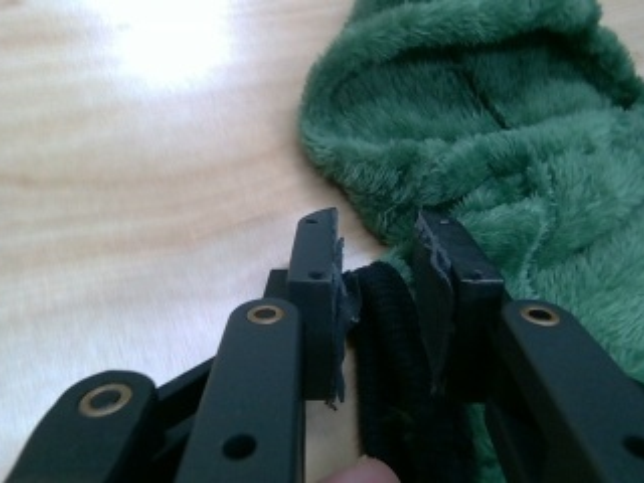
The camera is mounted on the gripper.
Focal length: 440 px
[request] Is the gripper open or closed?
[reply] It's open.
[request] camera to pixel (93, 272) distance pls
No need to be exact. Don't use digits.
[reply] Ten centimetres.
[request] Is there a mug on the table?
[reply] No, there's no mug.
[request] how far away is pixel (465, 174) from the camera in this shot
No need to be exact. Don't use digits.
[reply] Ten centimetres.
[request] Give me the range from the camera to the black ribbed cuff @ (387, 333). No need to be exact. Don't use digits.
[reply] Nine centimetres.
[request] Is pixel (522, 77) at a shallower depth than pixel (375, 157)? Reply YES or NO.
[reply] NO.
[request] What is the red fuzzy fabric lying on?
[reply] The fuzzy fabric is green, and it's on a light wooden surface.
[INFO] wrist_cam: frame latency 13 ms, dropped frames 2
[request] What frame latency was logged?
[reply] The logged frame latency was 13 ms.
